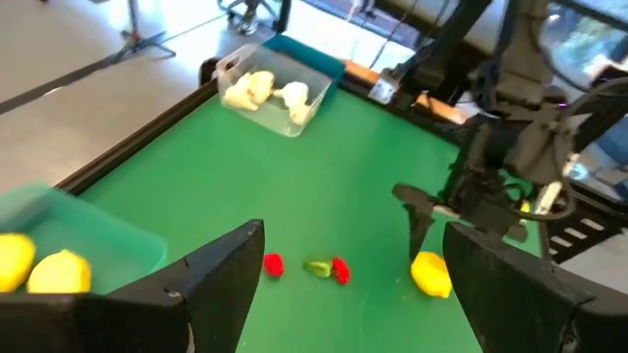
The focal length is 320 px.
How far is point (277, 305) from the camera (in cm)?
41.3
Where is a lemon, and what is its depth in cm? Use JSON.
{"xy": [16, 243], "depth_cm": 33.5}
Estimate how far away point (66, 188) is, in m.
0.418
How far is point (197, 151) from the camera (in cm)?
54.3
